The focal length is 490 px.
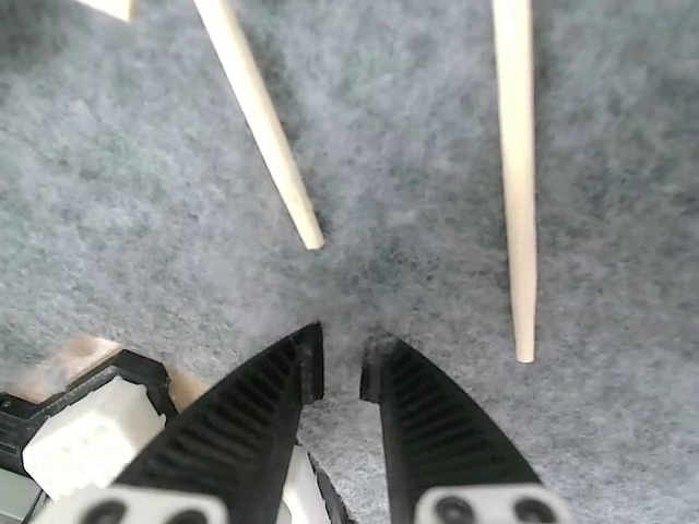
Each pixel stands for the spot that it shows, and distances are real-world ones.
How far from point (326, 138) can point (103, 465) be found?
13.5cm

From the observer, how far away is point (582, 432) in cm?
14.3

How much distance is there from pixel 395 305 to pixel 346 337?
0.061 ft

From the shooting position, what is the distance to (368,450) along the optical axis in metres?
0.158

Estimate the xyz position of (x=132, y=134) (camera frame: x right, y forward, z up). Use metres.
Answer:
(-0.051, 0.112, 0.029)

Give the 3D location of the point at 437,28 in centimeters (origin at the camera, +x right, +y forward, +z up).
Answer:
(1.4, 8.9, 4.2)

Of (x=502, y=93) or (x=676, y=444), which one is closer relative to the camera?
(x=502, y=93)

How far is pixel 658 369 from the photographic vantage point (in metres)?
0.125

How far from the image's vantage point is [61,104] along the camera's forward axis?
0.110 meters

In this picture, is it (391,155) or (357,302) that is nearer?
(391,155)

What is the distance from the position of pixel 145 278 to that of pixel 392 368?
73 millimetres

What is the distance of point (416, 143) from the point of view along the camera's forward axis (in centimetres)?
10.1

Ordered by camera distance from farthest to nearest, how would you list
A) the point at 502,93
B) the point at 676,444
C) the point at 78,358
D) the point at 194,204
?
1. the point at 78,358
2. the point at 676,444
3. the point at 194,204
4. the point at 502,93

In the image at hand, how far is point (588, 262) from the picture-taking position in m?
0.111

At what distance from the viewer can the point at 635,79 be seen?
88 mm

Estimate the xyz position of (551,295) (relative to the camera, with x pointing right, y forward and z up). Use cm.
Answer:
(4.6, 11.8, -0.8)

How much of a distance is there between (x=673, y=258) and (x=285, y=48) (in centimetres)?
9.2

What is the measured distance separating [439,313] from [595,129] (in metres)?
0.056

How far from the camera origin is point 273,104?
0.333ft

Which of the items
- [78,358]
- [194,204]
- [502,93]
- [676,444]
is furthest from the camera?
[78,358]

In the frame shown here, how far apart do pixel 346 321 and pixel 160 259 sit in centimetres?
5.3

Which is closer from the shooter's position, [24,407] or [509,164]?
[509,164]

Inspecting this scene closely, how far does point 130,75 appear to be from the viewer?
0.104 meters
